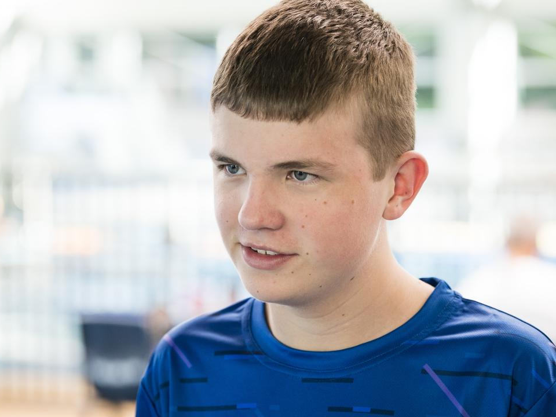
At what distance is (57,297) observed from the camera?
17.6 feet

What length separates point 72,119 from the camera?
7.92 metres

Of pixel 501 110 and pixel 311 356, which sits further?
pixel 501 110

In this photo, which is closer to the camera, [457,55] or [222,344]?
[222,344]

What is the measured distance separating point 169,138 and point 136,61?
1188mm

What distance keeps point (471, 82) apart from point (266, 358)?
6590 mm

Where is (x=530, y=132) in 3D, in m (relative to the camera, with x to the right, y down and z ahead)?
(2.68, -0.80, 7.77)

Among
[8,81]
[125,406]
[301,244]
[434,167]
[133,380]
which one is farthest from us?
[8,81]

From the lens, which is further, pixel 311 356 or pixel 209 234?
pixel 209 234

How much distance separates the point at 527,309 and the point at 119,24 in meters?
6.43

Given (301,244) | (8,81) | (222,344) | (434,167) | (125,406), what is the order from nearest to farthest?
(301,244), (222,344), (125,406), (434,167), (8,81)

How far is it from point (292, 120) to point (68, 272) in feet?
15.4

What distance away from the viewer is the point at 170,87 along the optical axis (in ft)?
30.7

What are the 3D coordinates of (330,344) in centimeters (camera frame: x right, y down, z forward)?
(7, 19, 103)

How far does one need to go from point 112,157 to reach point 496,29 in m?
4.28

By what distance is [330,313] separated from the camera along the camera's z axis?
3.36 ft

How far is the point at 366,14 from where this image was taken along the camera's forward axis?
40.0 inches

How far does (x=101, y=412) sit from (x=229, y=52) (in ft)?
13.3

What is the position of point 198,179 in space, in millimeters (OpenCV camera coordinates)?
(-532, -197, 5029)

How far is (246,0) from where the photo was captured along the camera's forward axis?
7.68 meters

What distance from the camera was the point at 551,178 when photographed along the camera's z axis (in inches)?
183

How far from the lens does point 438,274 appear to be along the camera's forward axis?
4686mm

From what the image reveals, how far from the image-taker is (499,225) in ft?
15.7
